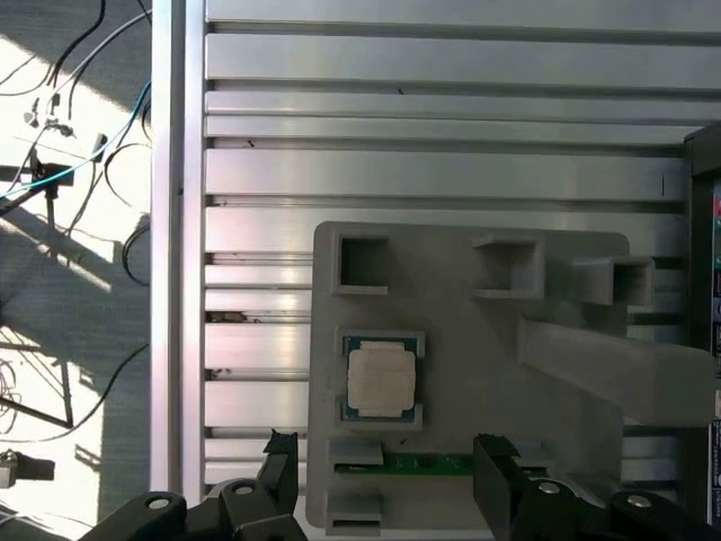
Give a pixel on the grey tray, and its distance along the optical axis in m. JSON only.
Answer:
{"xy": [473, 339], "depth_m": 0.303}

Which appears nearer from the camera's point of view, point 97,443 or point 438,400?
point 438,400

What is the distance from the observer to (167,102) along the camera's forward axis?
0.30 meters

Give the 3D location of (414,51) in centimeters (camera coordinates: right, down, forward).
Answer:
(3.8, -15.6, 30.7)

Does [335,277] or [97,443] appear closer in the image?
[335,277]

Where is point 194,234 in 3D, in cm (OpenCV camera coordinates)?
(-11.2, -2.9, 30.3)

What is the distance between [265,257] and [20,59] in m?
1.24

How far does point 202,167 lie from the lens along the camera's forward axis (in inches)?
11.98

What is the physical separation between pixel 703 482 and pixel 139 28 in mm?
1364

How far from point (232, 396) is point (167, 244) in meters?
0.11

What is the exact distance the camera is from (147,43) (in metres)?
1.11

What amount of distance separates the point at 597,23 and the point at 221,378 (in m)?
0.36

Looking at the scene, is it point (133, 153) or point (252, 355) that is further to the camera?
point (133, 153)

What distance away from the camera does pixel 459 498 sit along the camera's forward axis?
0.997 ft

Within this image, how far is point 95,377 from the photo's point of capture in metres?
1.12

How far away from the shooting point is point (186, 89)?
30.2 cm

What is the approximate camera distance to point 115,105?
43.69 inches

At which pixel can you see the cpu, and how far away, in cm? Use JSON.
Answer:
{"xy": [383, 378], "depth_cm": 28.6}

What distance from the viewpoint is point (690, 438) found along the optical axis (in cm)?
29.8
